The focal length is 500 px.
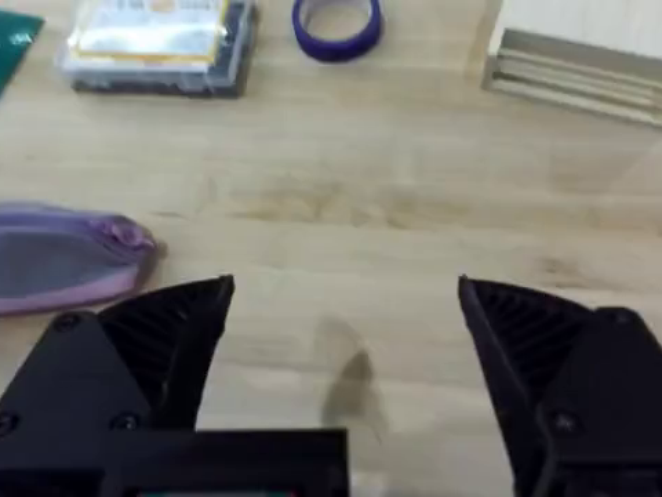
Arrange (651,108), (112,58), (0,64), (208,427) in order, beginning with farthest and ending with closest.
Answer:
(0,64), (112,58), (651,108), (208,427)

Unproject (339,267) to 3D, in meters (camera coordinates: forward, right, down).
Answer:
(0.463, 0.008, 0.017)

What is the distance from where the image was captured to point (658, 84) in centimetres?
45.2

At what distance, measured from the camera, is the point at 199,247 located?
485 mm

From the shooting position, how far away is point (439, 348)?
1.405ft

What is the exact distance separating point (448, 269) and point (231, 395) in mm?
219

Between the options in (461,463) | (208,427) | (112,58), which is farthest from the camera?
(112,58)

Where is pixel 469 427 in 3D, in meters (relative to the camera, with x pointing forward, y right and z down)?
(0.405, 0.111, 0.144)

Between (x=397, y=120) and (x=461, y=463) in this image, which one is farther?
(x=397, y=120)

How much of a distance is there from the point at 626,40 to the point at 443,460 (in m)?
0.402

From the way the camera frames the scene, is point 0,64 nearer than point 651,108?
No

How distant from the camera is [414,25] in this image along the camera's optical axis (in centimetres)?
54.8

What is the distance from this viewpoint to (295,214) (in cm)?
48.6

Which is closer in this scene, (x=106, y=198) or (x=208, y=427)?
(x=208, y=427)

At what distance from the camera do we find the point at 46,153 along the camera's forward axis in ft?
1.778

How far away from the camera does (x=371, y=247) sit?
0.465 metres

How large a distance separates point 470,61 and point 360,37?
118 millimetres

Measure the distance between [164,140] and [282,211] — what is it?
6.13 inches

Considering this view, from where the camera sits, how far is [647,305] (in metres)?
0.421

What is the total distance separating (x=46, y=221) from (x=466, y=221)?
35.7 centimetres

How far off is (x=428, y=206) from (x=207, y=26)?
11.76 inches

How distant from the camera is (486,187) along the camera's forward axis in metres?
0.473

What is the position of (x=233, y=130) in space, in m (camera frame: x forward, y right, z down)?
(0.526, -0.101, -0.123)
